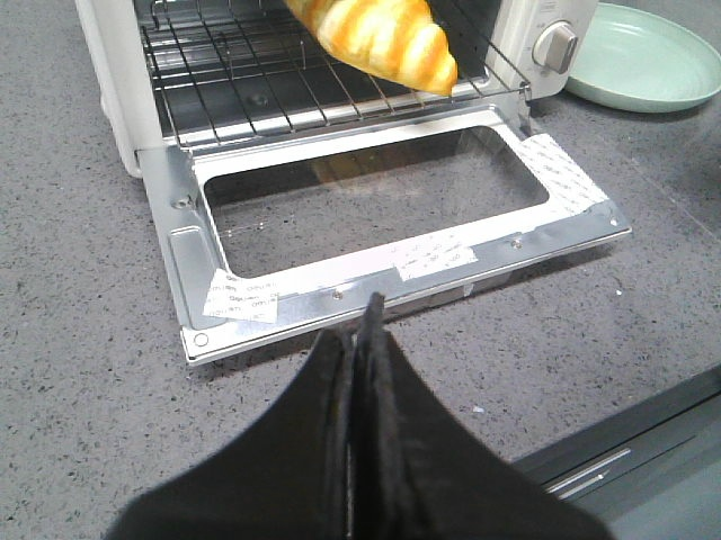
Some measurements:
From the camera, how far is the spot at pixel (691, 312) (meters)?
Its depth is about 0.363 m.
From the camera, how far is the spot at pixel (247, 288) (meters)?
Its depth is about 0.302 m.
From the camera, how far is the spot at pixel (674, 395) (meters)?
Its depth is about 0.325 m.
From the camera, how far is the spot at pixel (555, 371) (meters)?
Its depth is about 0.325 m.
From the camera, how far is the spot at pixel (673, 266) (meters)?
Its depth is about 0.390 m.
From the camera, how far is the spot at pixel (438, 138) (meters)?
Its depth is about 0.469 m.
